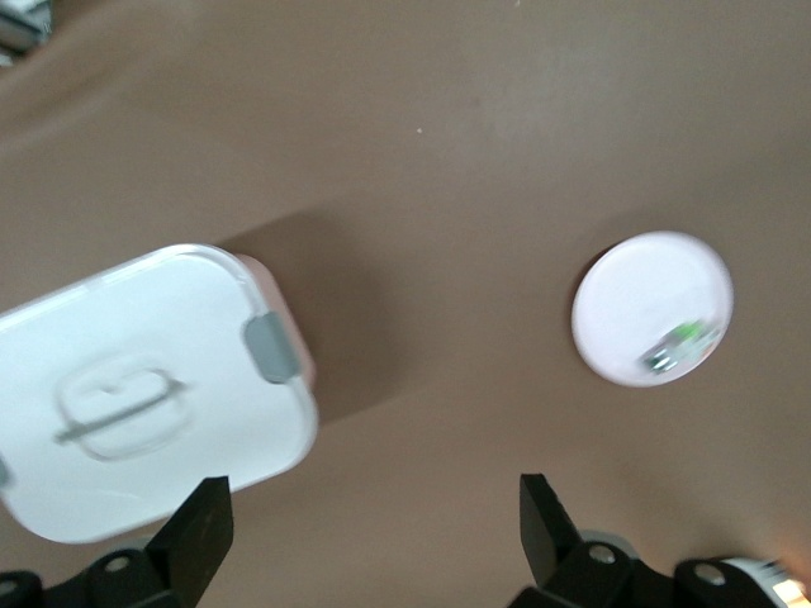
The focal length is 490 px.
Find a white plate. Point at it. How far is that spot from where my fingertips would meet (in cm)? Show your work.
Where the fingertips would meet: at (375, 484), depth ≈ 16.4 cm
White plate: at (660, 281), depth ≈ 58.2 cm
Forward = object depth − fingertip depth = 58.2 − 16.4 = 41.8 cm
Right of the fingertips ≈ 31.2 cm
Down from the fingertips ≈ -8.9 cm
Straight-line distance = √(forward² + right² + down²) = √(41.8² + 31.2² + (-8.9)²) = 52.9 cm
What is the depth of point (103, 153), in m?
0.563
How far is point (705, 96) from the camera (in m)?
0.539
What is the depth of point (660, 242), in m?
0.567
